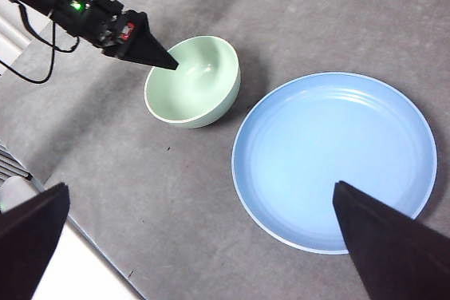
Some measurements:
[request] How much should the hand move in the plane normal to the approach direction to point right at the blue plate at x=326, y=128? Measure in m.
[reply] It's 0.140 metres right and 0.096 metres down.
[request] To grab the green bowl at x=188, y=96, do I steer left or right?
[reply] Pretty sure it's left.
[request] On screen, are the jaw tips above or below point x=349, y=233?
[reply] The jaw tips appear above point x=349, y=233 in the camera image.
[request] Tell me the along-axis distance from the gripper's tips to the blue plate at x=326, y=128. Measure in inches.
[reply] 10.3 inches more.
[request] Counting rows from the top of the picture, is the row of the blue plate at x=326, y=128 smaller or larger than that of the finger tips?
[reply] The row number is smaller for the blue plate at x=326, y=128.
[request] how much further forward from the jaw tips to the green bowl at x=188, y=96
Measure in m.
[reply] Around 0.377 metres to go.
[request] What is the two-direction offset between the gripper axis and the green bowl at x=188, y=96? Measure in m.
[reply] Shift 0.018 metres left and 0.099 metres down.
